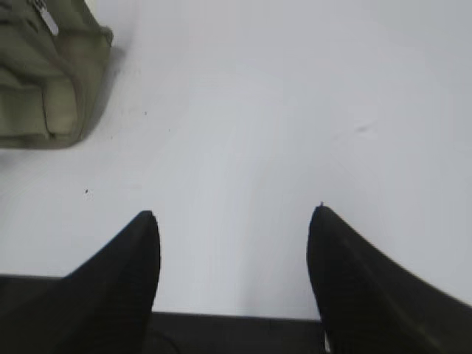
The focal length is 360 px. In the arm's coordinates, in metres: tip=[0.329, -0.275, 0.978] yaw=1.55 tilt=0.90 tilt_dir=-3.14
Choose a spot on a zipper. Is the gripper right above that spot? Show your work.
Zipper: pixel (53, 29)
Where the gripper would land: (235, 302)
Error right in the picture ≈ -0.147 m
Error up in the picture ≈ 0.205 m
Picture right, in the arm's axes = (cos(yaw), sin(yaw)) = (cos(1.55), sin(1.55)) = (0.021, 1.000)
Picture up, in the arm's axes = (-sin(yaw), cos(yaw)) = (-1.000, 0.021)
Move = error right × picture right + error up × picture up = -0.147 × (0.021, 1.000) + 0.205 × (-1.000, 0.021) = (-0.208, -0.143) m
Target = tip + move = (0.329, -0.275) + (-0.208, -0.143) = (0.121, -0.418) m
Length of the move = √((-0.208)² + (-0.143)²) = 0.252 m
Lined up (within 0.02 m)? 0.252 ≥ 0.02, so no
